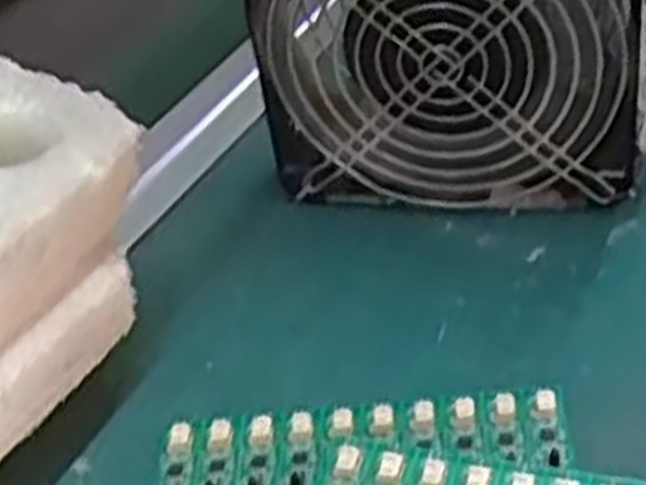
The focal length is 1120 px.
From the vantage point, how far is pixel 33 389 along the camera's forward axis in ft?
1.19

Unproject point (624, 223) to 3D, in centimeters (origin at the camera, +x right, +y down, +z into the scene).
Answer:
(12.2, -0.7, 44.6)

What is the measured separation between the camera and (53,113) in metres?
0.38

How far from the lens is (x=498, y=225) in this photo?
45.9 cm

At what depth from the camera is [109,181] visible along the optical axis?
372 millimetres

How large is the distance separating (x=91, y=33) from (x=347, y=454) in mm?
403

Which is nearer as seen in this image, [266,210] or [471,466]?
[471,466]

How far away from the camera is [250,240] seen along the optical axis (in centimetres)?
46.7

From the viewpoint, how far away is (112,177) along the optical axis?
0.37 m

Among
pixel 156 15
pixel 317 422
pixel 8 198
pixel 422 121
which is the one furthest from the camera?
pixel 156 15

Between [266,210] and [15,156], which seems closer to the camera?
[15,156]

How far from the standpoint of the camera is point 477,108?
43.1 centimetres

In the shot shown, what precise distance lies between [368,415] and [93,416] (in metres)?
0.10

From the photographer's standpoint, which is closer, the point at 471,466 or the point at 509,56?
the point at 471,466

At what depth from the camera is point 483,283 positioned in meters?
0.43

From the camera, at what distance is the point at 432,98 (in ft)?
1.42

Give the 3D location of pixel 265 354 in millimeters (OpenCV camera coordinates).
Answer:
(-21, 41, 418)

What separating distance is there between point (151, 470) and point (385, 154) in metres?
0.15

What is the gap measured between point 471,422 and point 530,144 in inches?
4.66

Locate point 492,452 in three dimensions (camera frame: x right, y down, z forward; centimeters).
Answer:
(5.7, 7.0, 37.5)

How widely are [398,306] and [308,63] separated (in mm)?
100

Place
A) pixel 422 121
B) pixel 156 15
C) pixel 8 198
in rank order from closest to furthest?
1. pixel 8 198
2. pixel 422 121
3. pixel 156 15

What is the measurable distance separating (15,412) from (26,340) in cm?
2.2
